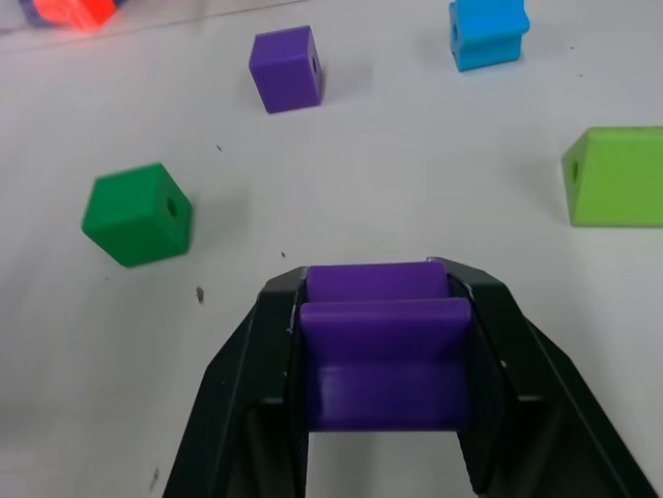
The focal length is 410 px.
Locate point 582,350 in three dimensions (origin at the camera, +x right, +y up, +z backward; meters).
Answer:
(0.073, -0.031, -0.117)

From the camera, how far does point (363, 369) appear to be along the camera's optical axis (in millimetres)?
71

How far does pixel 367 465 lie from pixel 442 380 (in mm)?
24

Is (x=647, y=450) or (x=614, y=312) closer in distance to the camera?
(x=647, y=450)

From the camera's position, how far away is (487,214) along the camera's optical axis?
0.15 m

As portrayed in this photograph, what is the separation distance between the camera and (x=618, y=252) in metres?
0.13

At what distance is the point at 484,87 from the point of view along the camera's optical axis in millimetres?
189

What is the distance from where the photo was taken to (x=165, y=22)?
30.7 centimetres

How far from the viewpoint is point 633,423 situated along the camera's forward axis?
0.10 metres

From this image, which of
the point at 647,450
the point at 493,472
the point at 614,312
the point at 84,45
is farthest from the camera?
the point at 84,45

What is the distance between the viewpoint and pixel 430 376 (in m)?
0.07

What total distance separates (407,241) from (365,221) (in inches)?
0.77

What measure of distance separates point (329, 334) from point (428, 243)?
0.09 m

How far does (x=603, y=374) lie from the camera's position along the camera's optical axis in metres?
0.11

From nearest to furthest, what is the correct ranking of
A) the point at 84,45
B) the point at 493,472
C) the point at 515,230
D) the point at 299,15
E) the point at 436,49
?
the point at 493,472
the point at 515,230
the point at 436,49
the point at 299,15
the point at 84,45

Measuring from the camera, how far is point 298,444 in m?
0.06

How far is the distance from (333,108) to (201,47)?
0.13 metres

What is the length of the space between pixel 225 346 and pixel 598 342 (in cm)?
10.9

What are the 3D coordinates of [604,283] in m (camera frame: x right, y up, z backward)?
(0.086, -0.012, -0.126)

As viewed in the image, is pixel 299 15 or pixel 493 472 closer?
pixel 493 472

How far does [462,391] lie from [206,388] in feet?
0.14

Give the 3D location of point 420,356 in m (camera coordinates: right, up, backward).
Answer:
(0.015, -0.019, -0.070)

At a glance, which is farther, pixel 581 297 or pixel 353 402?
pixel 581 297
